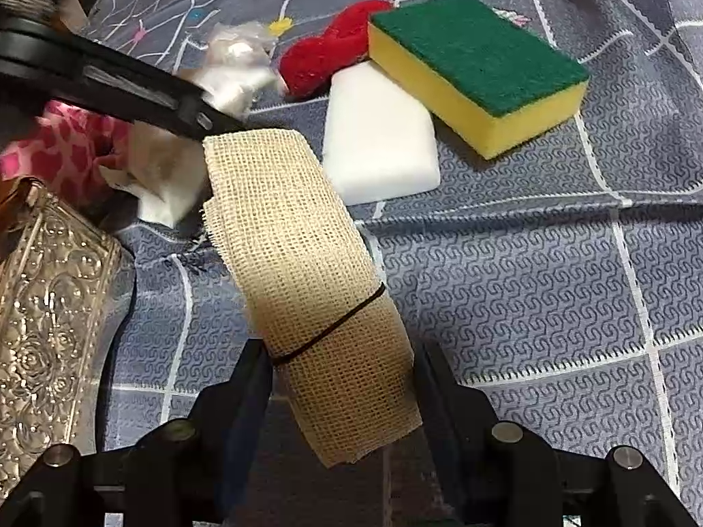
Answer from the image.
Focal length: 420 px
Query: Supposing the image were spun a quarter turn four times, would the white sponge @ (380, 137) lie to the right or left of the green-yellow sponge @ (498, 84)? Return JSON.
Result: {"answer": "left"}
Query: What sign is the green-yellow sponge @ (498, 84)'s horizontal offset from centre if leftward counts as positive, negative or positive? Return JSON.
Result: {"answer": "negative"}
